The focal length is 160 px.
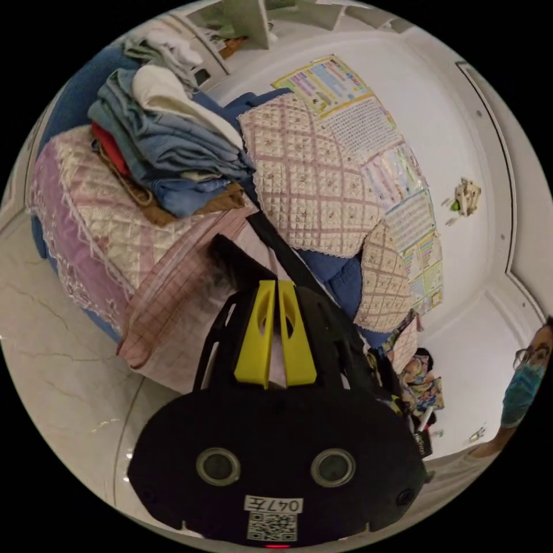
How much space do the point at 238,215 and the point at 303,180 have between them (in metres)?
0.57

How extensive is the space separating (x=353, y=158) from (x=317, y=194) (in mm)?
532

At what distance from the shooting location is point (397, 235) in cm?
177.9

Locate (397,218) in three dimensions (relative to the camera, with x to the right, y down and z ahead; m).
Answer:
(1.518, -0.809, 1.653)

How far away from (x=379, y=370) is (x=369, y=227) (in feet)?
4.54

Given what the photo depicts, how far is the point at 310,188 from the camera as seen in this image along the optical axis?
3.198ft

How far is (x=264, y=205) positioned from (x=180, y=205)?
2.396 feet

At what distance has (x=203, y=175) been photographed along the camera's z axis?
418mm

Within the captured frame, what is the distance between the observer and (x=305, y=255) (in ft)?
3.81

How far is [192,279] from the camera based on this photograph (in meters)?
0.34

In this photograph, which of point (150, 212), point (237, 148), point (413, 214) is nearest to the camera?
point (150, 212)

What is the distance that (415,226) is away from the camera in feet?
5.50

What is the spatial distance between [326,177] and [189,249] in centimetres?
105.4

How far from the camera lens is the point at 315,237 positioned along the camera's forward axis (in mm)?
1105

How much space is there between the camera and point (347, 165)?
996 mm

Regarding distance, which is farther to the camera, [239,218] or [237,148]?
[239,218]

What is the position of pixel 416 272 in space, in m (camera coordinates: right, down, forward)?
(2.219, -0.145, 2.068)

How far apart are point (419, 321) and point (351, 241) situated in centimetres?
224.2

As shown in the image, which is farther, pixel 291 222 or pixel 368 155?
pixel 368 155

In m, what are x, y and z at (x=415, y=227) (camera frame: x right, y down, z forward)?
(1.870, -0.737, 1.690)

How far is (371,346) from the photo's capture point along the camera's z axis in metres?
1.78

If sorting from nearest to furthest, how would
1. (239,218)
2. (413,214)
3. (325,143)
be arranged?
(239,218) < (325,143) < (413,214)

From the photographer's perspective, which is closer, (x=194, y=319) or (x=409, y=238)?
(x=194, y=319)
